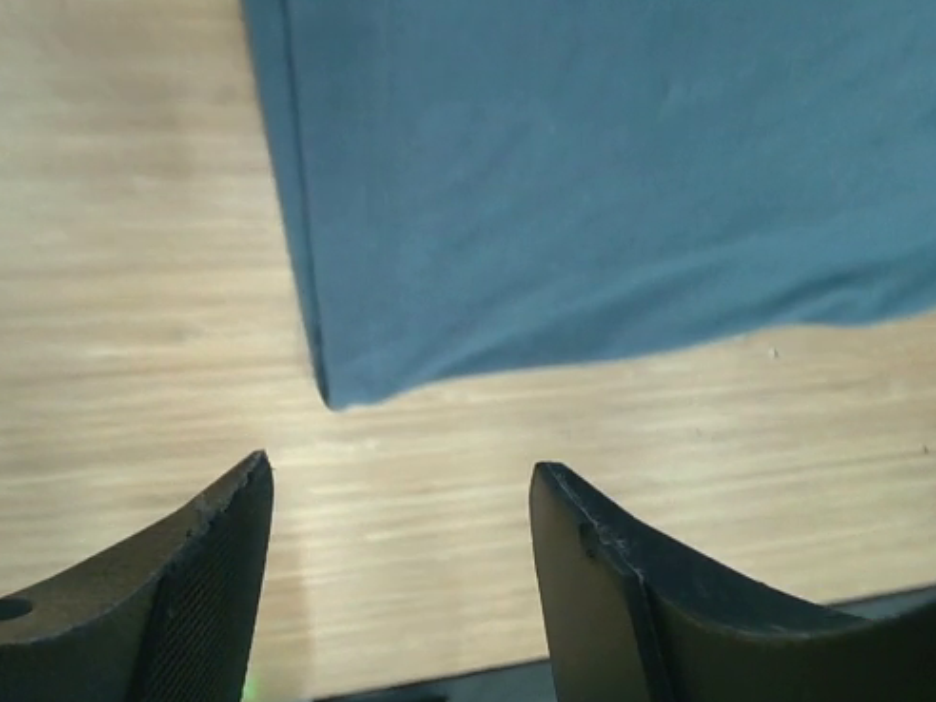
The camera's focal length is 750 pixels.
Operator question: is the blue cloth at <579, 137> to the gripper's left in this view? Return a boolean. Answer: False
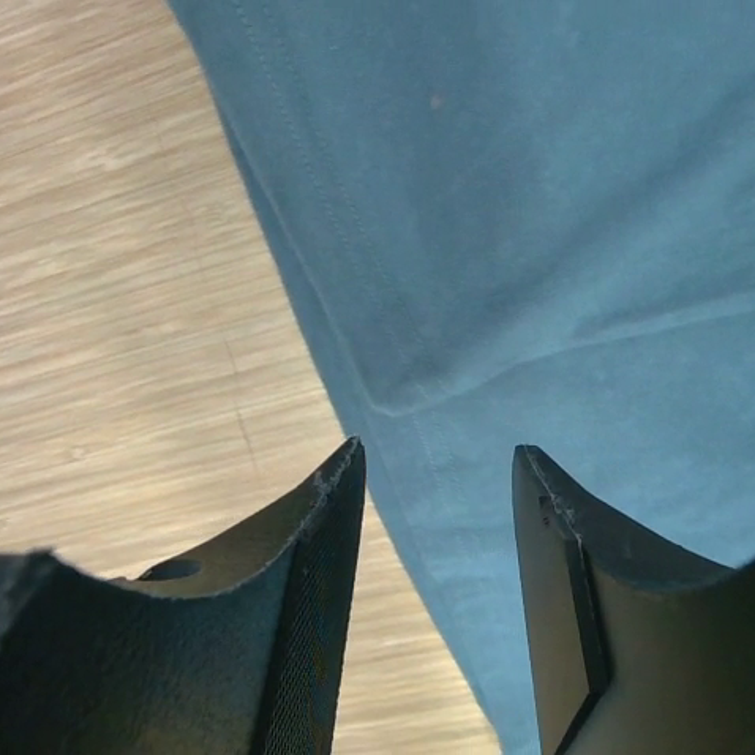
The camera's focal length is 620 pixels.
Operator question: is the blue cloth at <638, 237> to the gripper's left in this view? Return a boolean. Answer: False
